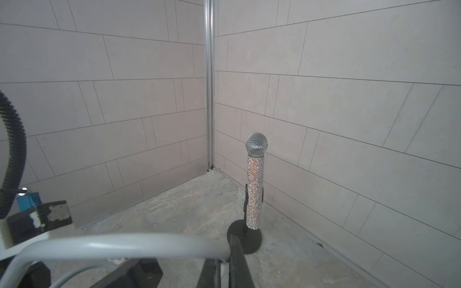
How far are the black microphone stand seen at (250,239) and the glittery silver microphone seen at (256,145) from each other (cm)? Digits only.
31.8
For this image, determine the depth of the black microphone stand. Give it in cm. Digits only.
51.4
